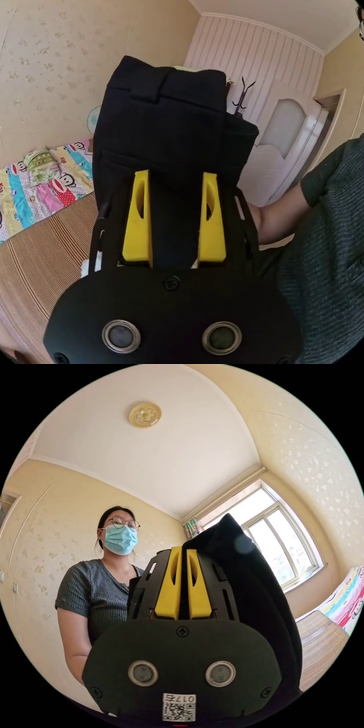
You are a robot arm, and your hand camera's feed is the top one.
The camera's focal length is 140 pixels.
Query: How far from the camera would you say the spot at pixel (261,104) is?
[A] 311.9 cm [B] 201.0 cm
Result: [B]
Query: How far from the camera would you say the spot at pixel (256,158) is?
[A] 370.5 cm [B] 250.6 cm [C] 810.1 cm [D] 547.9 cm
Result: [B]
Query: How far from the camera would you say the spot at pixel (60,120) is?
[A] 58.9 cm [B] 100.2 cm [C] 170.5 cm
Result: [B]
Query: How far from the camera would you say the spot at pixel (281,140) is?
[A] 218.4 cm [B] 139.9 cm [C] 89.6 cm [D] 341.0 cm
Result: [A]
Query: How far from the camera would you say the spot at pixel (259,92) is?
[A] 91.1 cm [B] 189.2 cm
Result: [B]
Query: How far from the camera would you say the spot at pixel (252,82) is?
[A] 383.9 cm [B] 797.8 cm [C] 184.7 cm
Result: [C]
